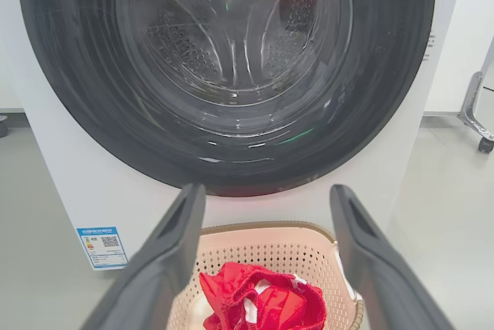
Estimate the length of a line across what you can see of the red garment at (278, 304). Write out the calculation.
Physical span: about 14.7 cm
Edge pixels: (214, 310), (323, 301)
Span in pixels = sqrt((323 - 214)^2 + (310 - 301)^2) = 109 px
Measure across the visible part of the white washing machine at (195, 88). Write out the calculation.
Physical span: about 55.5 cm
Edge pixels: (16, 88), (428, 88)
Span in pixels = 428 - 16 = 412 px
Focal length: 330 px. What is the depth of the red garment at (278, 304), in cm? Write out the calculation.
Distance from the camera = focal length * physical span / span in pixels = 330 * 14.7 / 109 = 44.5 cm
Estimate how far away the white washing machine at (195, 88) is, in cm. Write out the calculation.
Distance from the camera = focal length * physical span / span in pixels = 330 * 55.5 / 412 = 44.5 cm
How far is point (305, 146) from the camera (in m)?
0.46
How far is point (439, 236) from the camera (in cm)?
72.6
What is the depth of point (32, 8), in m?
0.34
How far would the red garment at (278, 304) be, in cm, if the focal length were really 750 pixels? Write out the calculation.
Distance from the camera = focal length * physical span / span in pixels = 750 * 14.7 / 109 = 101.1 cm
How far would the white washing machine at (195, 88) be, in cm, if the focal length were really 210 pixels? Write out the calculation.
Distance from the camera = focal length * physical span / span in pixels = 210 * 55.5 / 412 = 28.3 cm
